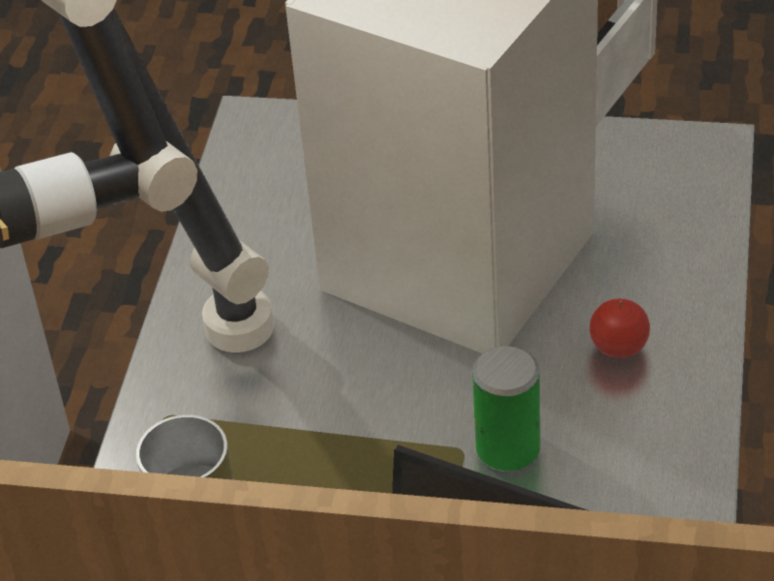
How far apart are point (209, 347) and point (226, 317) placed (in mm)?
48

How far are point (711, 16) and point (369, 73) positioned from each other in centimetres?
183.9

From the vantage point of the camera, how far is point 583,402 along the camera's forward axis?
204.2 cm

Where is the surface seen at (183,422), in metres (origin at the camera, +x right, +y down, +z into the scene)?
(-0.204, 0.132, 1.961)

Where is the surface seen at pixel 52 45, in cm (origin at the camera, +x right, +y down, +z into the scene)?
(-62.9, -46.2, 368.2)

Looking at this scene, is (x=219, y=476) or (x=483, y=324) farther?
(x=483, y=324)

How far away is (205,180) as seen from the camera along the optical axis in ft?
6.450

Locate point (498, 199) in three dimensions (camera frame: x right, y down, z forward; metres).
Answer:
(0.111, -0.090, 1.946)

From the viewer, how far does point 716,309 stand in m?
2.126

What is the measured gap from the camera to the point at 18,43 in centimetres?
369.3

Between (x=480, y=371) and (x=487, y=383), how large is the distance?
18 millimetres

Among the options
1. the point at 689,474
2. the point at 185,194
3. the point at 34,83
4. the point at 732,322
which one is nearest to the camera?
the point at 185,194

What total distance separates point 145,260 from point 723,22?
3.834 ft

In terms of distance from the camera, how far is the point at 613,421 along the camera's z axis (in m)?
2.020

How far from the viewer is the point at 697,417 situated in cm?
201.7

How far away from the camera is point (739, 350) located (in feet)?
6.827

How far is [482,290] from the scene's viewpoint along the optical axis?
203.1 centimetres

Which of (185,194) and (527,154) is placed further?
(527,154)

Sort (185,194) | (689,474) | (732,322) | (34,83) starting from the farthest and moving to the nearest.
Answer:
(34,83), (732,322), (689,474), (185,194)

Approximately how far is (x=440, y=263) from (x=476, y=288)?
4.5cm

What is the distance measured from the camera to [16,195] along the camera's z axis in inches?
69.11

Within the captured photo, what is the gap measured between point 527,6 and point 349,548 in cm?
77.8

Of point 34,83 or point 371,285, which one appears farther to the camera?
point 34,83
